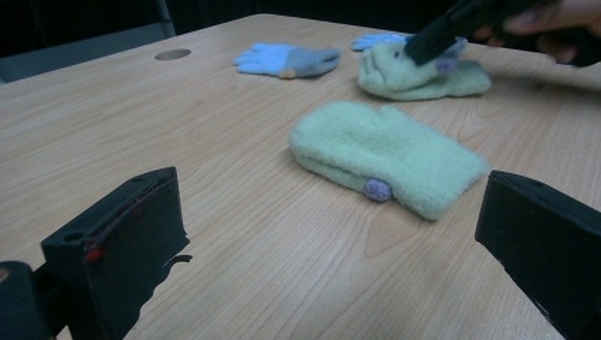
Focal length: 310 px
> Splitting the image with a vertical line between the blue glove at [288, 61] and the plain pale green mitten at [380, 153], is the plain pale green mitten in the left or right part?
Right.
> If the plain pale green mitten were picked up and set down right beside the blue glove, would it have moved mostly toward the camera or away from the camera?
Away from the camera.
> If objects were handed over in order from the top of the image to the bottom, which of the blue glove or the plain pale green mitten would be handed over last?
The plain pale green mitten.
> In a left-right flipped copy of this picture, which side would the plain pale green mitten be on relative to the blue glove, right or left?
Left.
